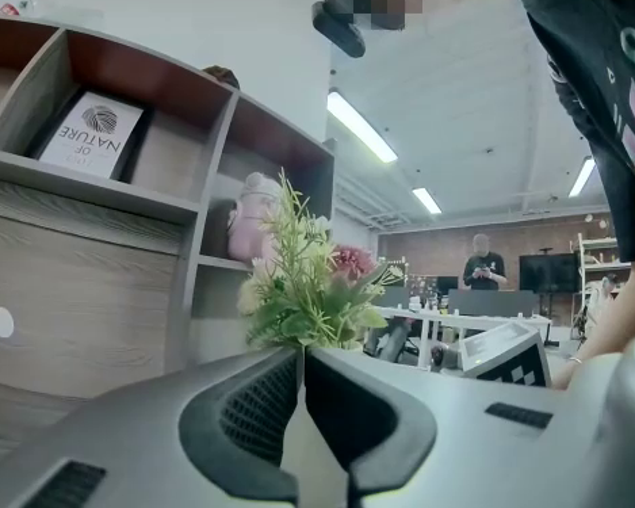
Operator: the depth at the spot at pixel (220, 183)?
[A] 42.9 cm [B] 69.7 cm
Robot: A
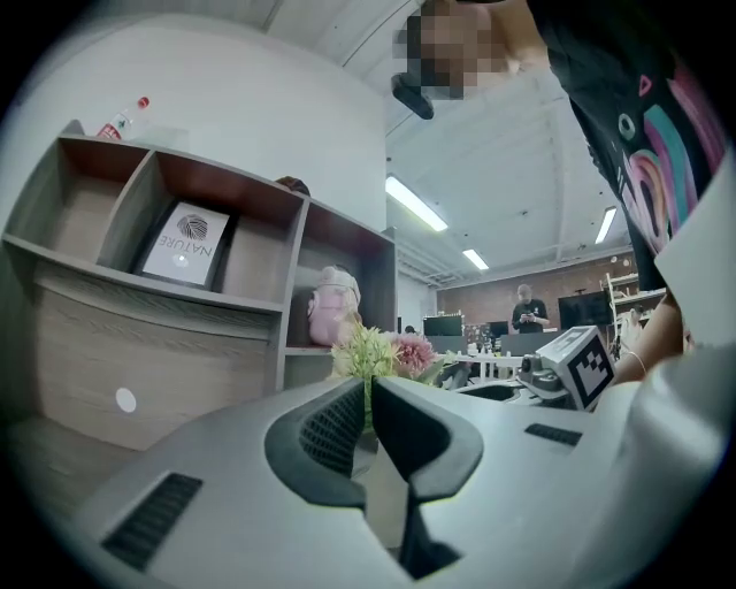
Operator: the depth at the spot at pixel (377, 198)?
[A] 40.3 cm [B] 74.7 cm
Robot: B
